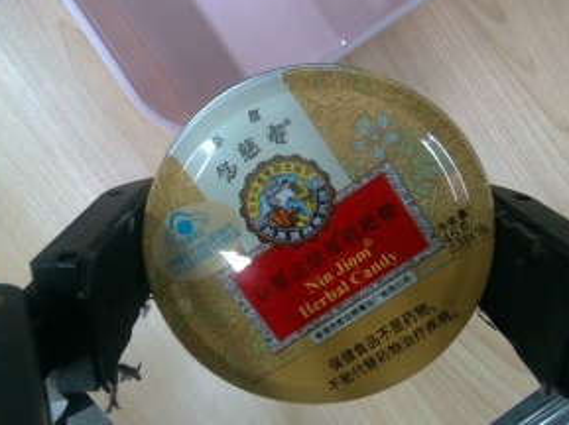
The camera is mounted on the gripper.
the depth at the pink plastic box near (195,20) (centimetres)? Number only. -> 24.9
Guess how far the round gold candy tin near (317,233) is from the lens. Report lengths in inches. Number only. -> 3.1
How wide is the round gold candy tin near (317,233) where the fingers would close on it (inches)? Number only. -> 2.6
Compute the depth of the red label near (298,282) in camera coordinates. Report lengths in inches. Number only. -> 3.1
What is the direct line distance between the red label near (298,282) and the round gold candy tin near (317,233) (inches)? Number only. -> 0.4
